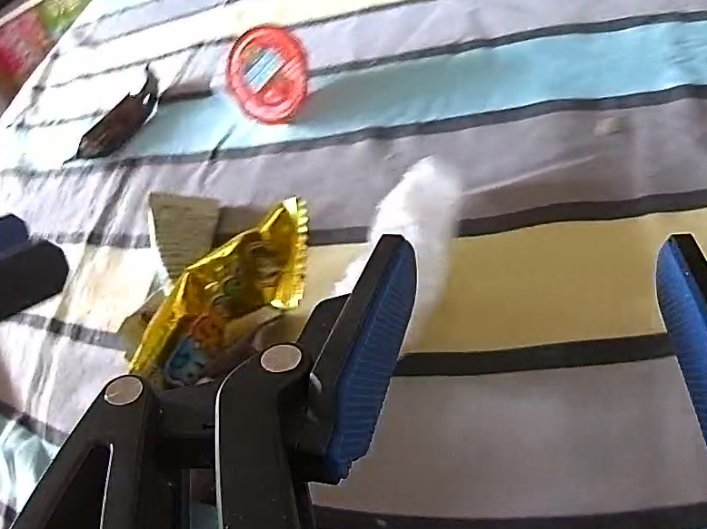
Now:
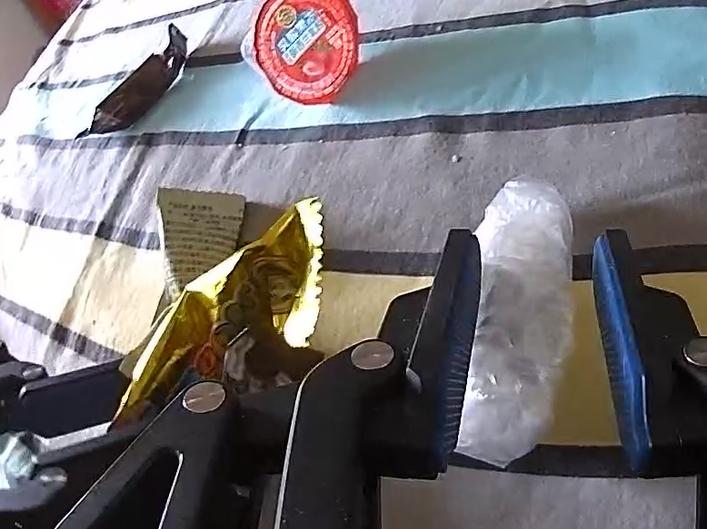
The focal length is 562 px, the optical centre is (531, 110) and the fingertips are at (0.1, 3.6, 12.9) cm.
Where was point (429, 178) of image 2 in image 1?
[368, 172]
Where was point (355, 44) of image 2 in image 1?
[306, 78]
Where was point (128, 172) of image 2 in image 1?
[113, 190]
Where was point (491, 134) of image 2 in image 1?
[416, 137]
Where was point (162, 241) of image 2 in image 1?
[152, 238]
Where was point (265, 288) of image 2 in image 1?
[254, 267]
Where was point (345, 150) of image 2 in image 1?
[302, 158]
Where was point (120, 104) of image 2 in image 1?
[104, 134]
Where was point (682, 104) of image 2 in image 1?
[560, 105]
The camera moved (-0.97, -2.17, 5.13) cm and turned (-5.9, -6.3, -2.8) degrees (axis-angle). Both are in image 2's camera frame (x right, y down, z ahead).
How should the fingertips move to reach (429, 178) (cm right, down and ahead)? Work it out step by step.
Match in image 1: (368, 172)
Lens distortion: small
Corrected for the turn = (368, 172) rotated by (5.9, 6.3, 2.8) degrees = (433, 107)
Parallax in y = 107 − 178 = -71 px
Pixels from centre = 107 − 110 = -3 px
Depth = (focal length × move down − pixels from centre × move ahead) ÷ parallax = (562 × (-2.17) − (-3) × 5.13) ÷ (-71) = (-1219.54 − (-15.39)) ÷ (-71) = -1204.15 ÷ (-71) = 17.0 cm
Right of the camera = (x − centre x) × depth ÷ focal length = (429 − 531) × 17.0 ÷ 562 = -3.1 cm
Down from the camera = (y − centre y) × depth ÷ focal length = (178 − 110) × 17.0 ÷ 562 = 2.1 cm
Offset = (right, down, depth) − fingertips = (-3.1, 2.1, 17.0) − (0.1, 3.6, 12.9) = (-3.2, -1.5, 4.1) cm
Between the fingers? no
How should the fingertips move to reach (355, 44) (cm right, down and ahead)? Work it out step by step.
Match in image 1: (306, 78)
Lens distortion: small
Corrected for the turn = (306, 78) rotated by (5.9, 6.3, 2.8) degrees = (376, 12)
Parallax in y = 12 − 44 = -32 px
Pixels from centre = 12 − 110 = -98 px
Depth = (focal length × move down − pixels from centre × move ahead) ÷ parallax = (562 × (-2.17) − (-98) × 5.13) ÷ (-32) = (-1219.54 − (-502.74)) ÷ (-32) = -716.8 ÷ (-32) = 22.4 cm
Right of the camera ≈ -7.3 cm
Down from the camera ≈ -2.7 cm
Offset = (right, down, depth) − fingertips = (-7.3, -2.7, 22.4) − (0.1, 3.6, 12.9) = (-7.4, -6.3, 9.5) cm
Between the fingers? no
